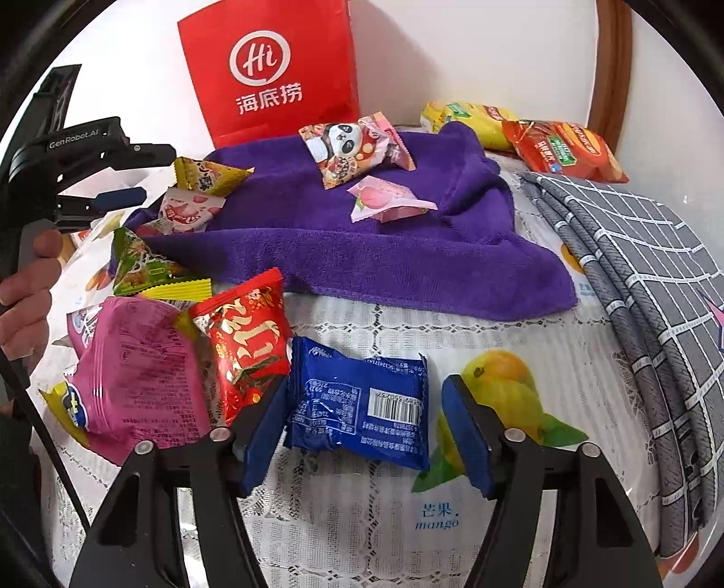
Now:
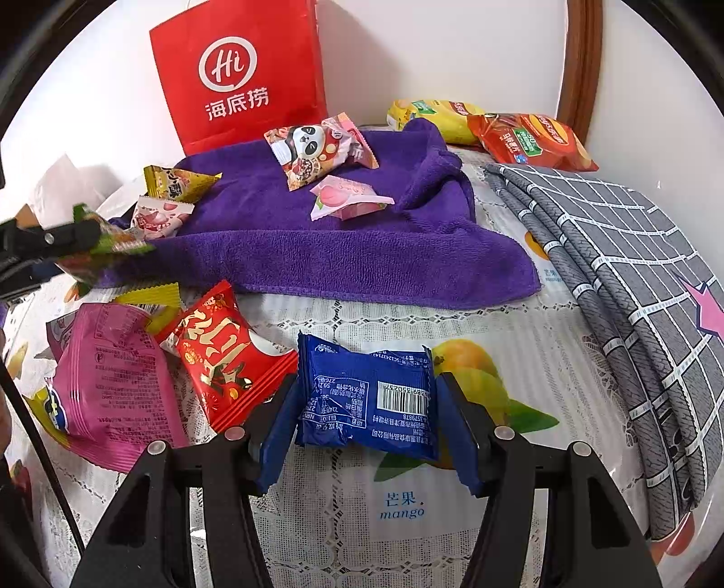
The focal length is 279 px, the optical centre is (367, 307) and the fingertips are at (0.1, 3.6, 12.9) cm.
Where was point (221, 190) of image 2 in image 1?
[253, 185]
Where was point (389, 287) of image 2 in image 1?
[431, 294]
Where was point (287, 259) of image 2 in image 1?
[329, 260]
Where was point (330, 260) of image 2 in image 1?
[372, 264]
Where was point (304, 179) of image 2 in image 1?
[340, 178]
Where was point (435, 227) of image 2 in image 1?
[478, 236]
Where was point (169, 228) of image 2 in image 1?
[199, 221]
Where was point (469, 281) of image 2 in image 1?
[509, 292]
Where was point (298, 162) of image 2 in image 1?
[335, 160]
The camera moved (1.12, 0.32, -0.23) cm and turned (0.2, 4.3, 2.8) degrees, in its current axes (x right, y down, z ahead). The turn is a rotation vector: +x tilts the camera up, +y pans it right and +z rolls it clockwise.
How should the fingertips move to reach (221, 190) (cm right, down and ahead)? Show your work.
Same point in image 1: (253, 185)
Lens distortion: too large to triangulate
Depth ≈ 25.4 cm
Right of the camera ≈ -15.9 cm
Down from the camera ≈ -12.7 cm
From the fingertips = (right, down, depth) - fingertips = (-15.9, -12.7, 25.4) - (0.1, 3.6, 12.9) = (-16.0, -16.3, 12.5) cm
If I closed now, would that point be between the fingertips? no
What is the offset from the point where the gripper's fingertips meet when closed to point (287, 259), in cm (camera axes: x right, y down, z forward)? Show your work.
Same point in image 1: (329, 260)
Lens distortion: too large to triangulate
Depth ≈ 14.1 cm
Right of the camera ≈ -4.2 cm
Down from the camera ≈ -2.5 cm
From the fingertips = (right, down, depth) - fingertips = (-4.2, -2.5, 14.1) - (0.1, 3.6, 12.9) = (-4.3, -6.1, 1.2) cm
If I closed now, would that point be between the fingertips? no
